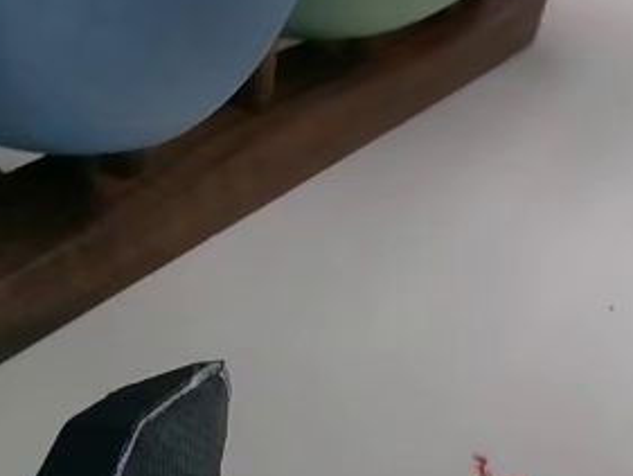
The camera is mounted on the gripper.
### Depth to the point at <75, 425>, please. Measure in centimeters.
About 7.9 cm

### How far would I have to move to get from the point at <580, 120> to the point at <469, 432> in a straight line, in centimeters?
About 12.4 cm

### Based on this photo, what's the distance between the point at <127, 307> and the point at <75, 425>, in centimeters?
About 9.8 cm

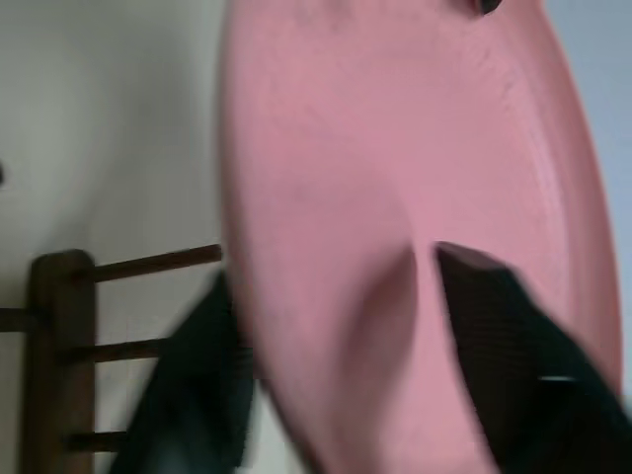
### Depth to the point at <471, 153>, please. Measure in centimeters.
About 15.1 cm

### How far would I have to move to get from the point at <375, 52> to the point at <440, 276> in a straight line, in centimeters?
About 6.9 cm

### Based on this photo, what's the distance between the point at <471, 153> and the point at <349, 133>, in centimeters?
About 7.0 cm

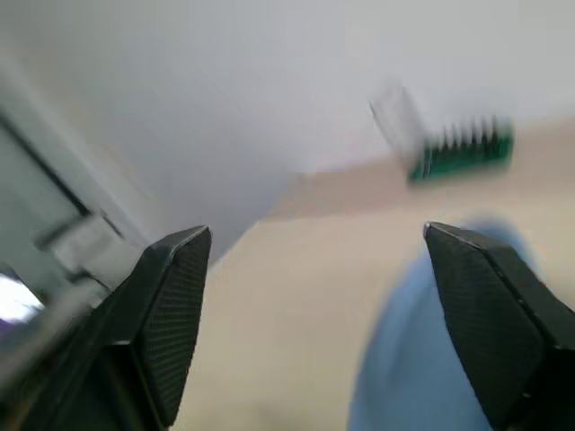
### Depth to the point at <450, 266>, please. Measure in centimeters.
About 8.7 cm

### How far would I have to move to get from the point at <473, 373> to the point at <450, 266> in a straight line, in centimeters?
About 2.4 cm

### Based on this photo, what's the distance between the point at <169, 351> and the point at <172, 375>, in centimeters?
About 0.5 cm

